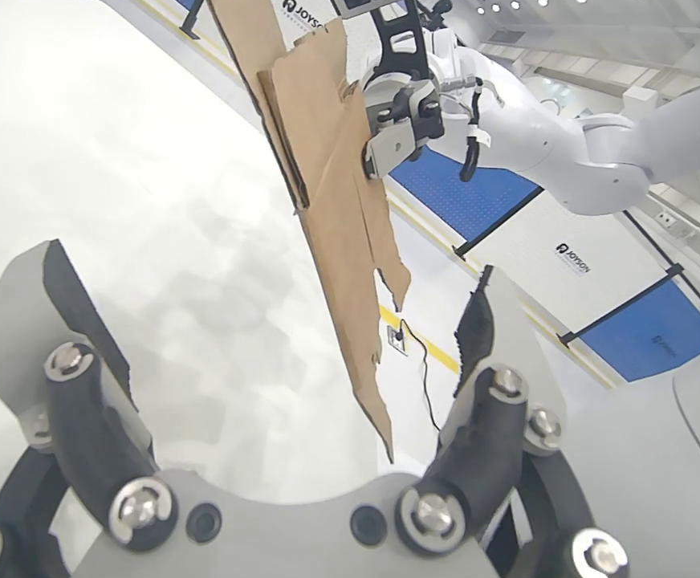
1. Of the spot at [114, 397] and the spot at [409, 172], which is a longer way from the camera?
spot at [409, 172]
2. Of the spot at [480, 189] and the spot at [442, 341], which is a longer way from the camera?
spot at [480, 189]
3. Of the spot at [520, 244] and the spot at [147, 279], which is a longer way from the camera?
spot at [520, 244]
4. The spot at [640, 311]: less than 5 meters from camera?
yes
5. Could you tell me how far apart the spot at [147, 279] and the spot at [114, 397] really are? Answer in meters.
0.23
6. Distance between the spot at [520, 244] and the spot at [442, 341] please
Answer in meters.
1.66
